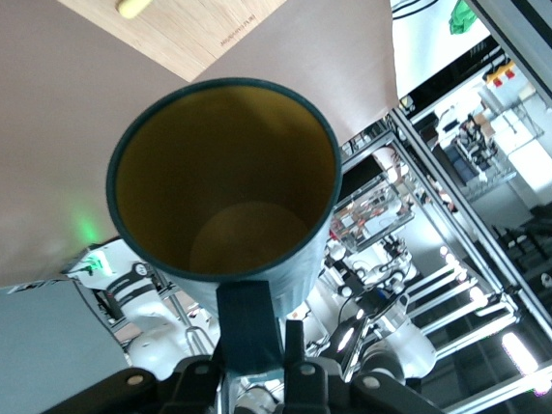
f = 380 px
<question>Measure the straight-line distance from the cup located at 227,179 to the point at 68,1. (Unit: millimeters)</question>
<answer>About 359 mm apart.</answer>
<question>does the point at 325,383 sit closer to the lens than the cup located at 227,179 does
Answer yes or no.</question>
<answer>yes</answer>
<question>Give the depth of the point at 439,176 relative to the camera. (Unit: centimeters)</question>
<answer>Around 151.8 cm.</answer>
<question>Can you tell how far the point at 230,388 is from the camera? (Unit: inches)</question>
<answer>It's about 5.1 in away.</answer>
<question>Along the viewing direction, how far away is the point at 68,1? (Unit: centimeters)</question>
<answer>Depth: 41.3 cm.</answer>
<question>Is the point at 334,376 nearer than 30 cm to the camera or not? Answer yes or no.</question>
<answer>yes</answer>
